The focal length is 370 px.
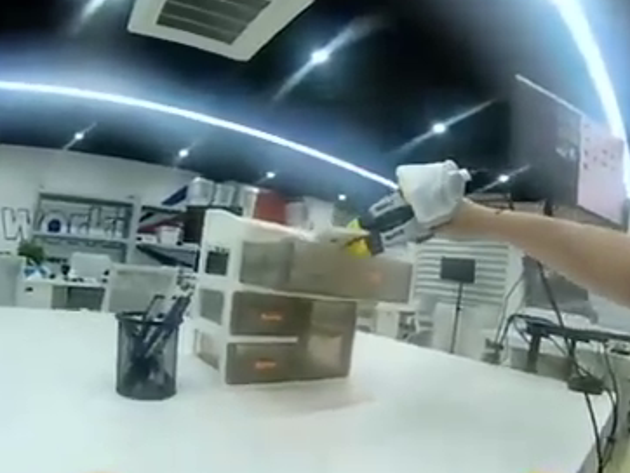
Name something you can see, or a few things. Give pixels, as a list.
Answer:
- black mesh pen cup [148,353]

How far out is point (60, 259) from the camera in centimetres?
420.7

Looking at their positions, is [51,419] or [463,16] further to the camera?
[463,16]

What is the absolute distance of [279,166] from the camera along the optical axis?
218.31 inches

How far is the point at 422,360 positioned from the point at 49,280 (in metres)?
2.618

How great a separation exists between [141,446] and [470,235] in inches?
17.89

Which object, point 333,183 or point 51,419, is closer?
point 51,419

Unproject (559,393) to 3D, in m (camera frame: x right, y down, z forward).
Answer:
(0.520, 0.302, 0.593)

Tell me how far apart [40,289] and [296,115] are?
9.923 ft

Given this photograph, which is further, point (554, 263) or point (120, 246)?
point (120, 246)

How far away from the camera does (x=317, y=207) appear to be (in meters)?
6.311

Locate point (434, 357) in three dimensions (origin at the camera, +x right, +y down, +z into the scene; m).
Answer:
(0.327, 0.320, 0.922)

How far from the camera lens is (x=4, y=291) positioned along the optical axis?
1.645 meters

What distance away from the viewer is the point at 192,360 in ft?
1.957

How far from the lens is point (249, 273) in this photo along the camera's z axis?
48.4cm

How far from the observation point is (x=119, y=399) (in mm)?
360

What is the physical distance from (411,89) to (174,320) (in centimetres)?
332.0

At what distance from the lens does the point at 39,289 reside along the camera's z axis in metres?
2.127
